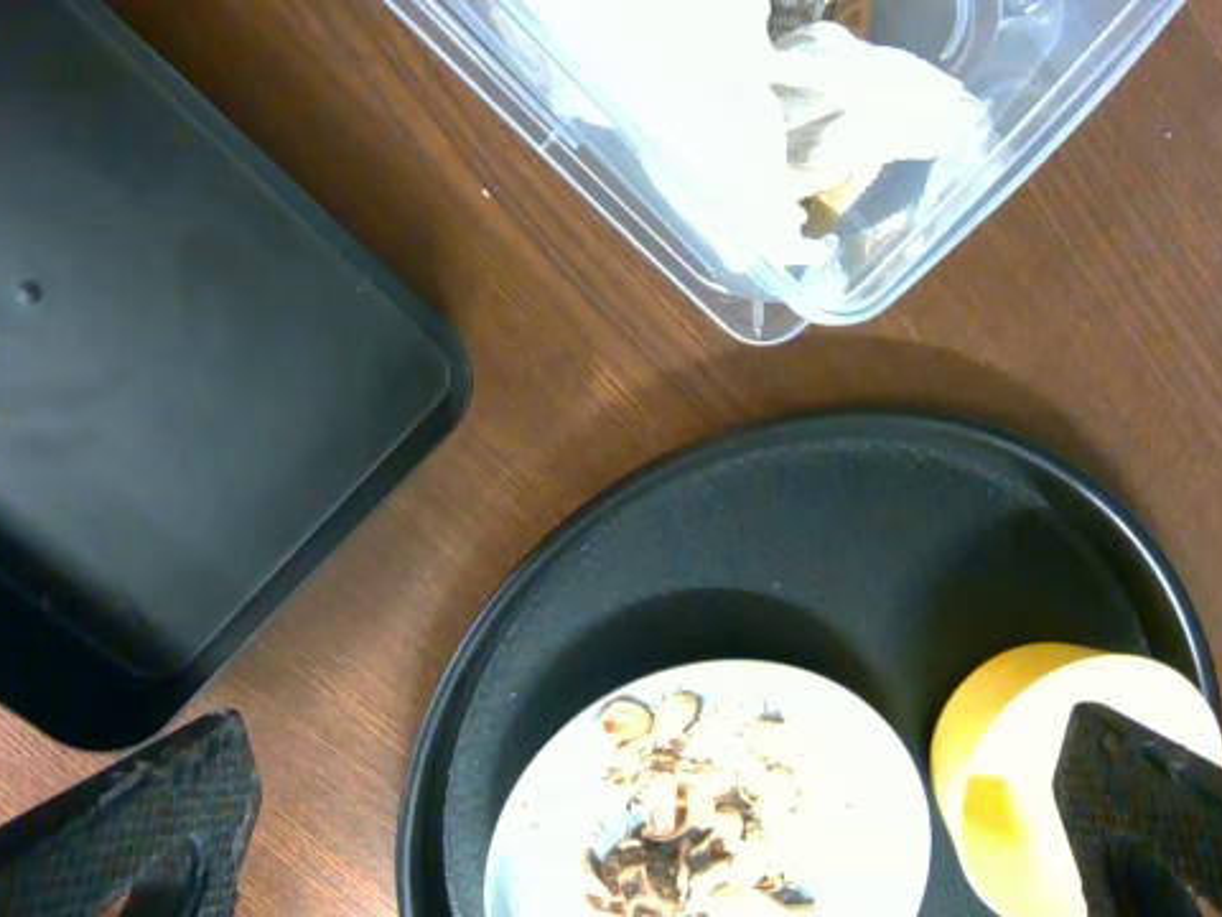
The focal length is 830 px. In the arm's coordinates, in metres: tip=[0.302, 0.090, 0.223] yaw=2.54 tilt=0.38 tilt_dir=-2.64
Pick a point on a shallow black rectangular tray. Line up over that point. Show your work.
Shallow black rectangular tray: at (161, 380)
Spot straight below the gripper: (557, 476)
Gap right in the image ≈ -0.140 m
Gap up in the image ≈ 0.037 m
Image right, in the arm's axes = (cos(yaw), sin(yaw)) = (cos(2.54), sin(2.54)) = (-0.824, 0.566)
Image up, in the arm's axes = (-sin(yaw), cos(yaw)) = (-0.566, -0.824)
Move = gap right × image right + gap up × image up = -0.140 × (-0.824, 0.566) + 0.037 × (-0.566, -0.824) = (0.094, -0.110) m
Target = tip + move = (0.302, 0.090) + (0.094, -0.110) = (0.396, -0.020) m
Length of the move = √(0.094² + (-0.110)²) = 0.145 m
Lined up before the move (within 0.02 m)? 0.145 ≥ 0.02, so no
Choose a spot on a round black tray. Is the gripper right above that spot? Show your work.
Round black tray: at (856, 546)
Spot straight below the gripper: (557, 476)
Gap right in the image ≈ 0.124 m
Gap up in the image ≈ -0.031 m
Image right, in the arm's axes = (cos(yaw), sin(yaw)) = (cos(2.54), sin(2.54)) = (-0.824, 0.566)
Image up, in the arm's axes = (-sin(yaw), cos(yaw)) = (-0.566, -0.824)
Move = gap right × image right + gap up × image up = 0.124 × (-0.824, 0.566) + (-0.031) × (-0.566, -0.824) = (-0.085, 0.096) m
Target = tip + move = (0.302, 0.090) + (-0.085, 0.096) = (0.217, 0.186) m
Length of the move = √((-0.085)² + 0.096²) = 0.128 m
Lined up (within 0.02 m)? 0.128 ≥ 0.02, so no
